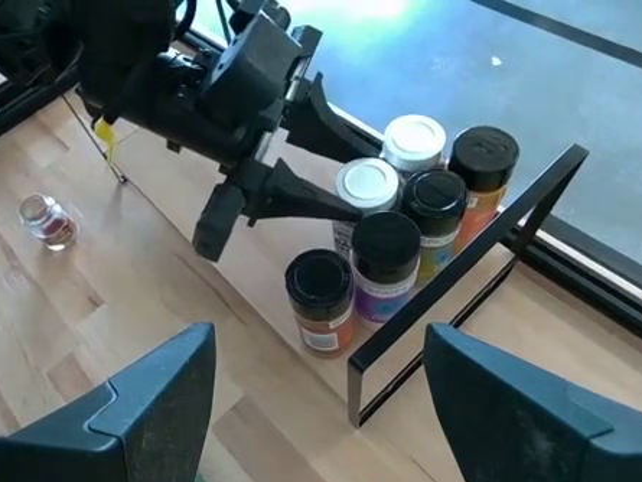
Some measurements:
* **L/R offset from the gripper to the white-lidded jar located at (416,134):** 3.6 inches to the right
* **the black-lidded jar located at (387,235) distance (gripper tips):** 8.2 inches
* **gripper advance needed to reach the white-lidded jar located at (416,134):** 10.3 inches
* **gripper-frame vertical shift to the white-lidded jar located at (416,134):** 0.9 inches up
